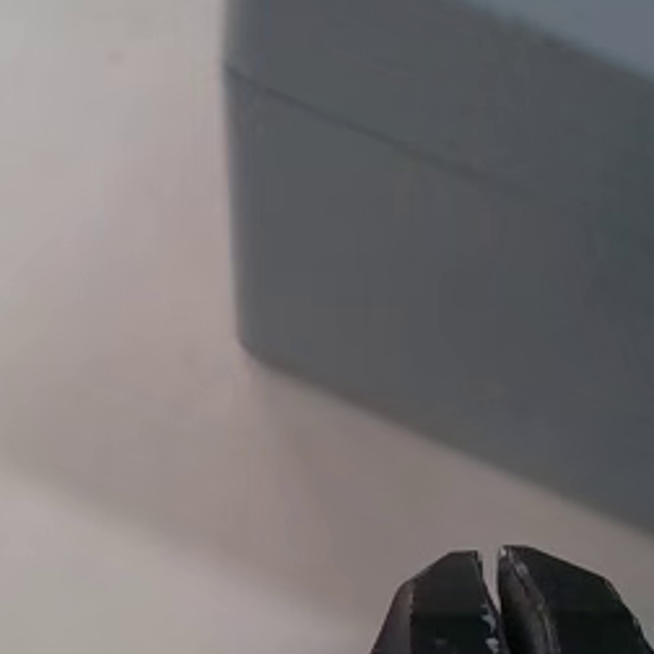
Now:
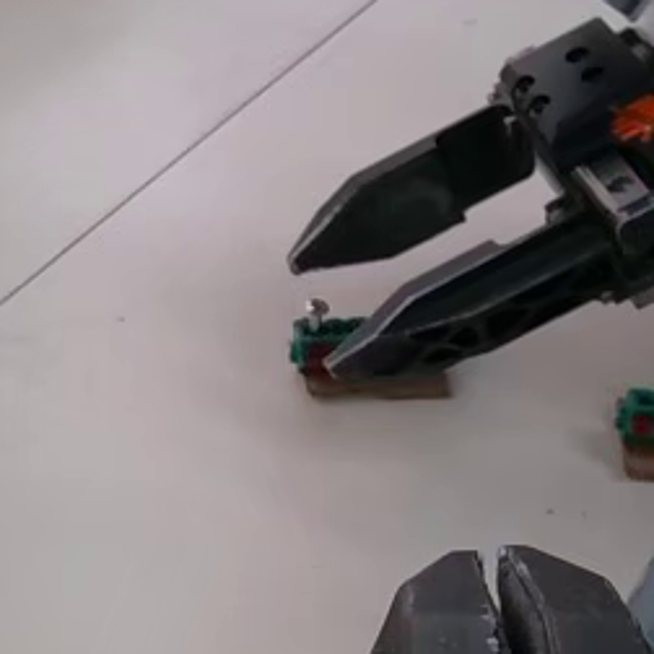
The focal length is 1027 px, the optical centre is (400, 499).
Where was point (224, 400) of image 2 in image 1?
out of view
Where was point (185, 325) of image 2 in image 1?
out of view
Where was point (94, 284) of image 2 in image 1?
out of view
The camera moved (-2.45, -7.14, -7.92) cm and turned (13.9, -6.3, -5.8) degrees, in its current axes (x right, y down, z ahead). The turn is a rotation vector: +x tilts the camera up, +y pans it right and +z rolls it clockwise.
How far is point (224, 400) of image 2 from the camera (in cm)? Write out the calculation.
Match in image 1: out of view, so can't triangulate
Estimated depth ≈ 28.4 cm
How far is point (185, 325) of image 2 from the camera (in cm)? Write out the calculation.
Match in image 1: out of view, so can't triangulate
Estimated depth ≈ 30.2 cm
